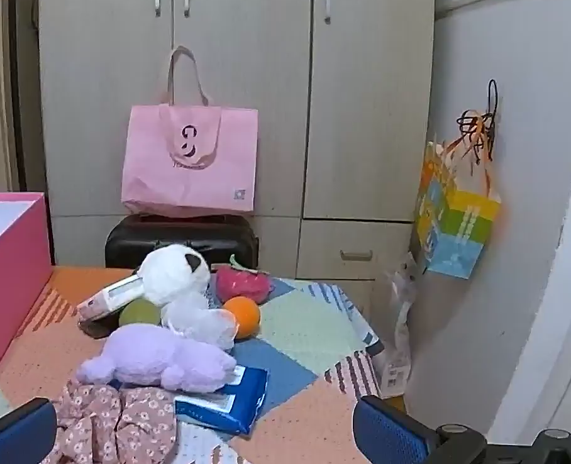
[request] Please estimate how far the surface at (561, 39) lies from the surface at (83, 116). Use inches.
[reply] approximately 43.4 inches
[request] Estimate depth: the surface at (189, 342). Use inches.
[reply] approximately 13.9 inches
[request] Identify the one closer to the camera: the surface at (155, 262) or the surface at (155, 126).
[reply] the surface at (155, 262)
[request] which one is more distant the surface at (561, 39) or the surface at (83, 116)
[reply] the surface at (83, 116)
[request] Depth to the surface at (229, 65), please. Use inches.
[reply] approximately 45.1 inches
[request] how far is the surface at (155, 262) from the surface at (229, 65) in real life
Use inches.
[reply] approximately 32.2 inches
[request] What's the distance from my viewpoint to the surface at (386, 49) (inches)?
[reply] approximately 47.0 inches
[request] How distant is the surface at (155, 126) from the surface at (386, 49) (inches)?
[reply] approximately 25.4 inches
